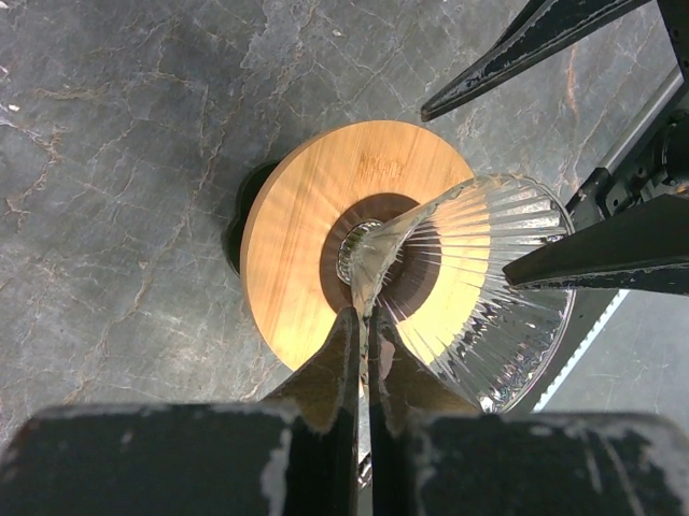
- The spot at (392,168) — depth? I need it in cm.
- around 19.5 cm
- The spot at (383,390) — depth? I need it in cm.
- around 8.2 cm
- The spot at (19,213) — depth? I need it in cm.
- around 22.5 cm
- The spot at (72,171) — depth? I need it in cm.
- around 23.0 cm
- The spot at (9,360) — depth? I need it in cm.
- around 23.6 cm
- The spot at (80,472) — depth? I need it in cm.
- around 3.2 cm
